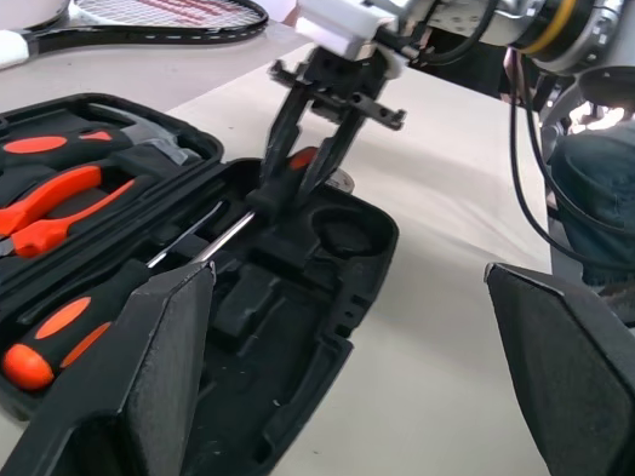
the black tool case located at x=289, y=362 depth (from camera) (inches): 10
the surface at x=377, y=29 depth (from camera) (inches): 10
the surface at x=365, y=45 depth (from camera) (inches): 11
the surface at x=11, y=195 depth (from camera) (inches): 11
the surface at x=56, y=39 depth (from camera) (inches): 19
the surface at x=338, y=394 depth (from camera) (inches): 10
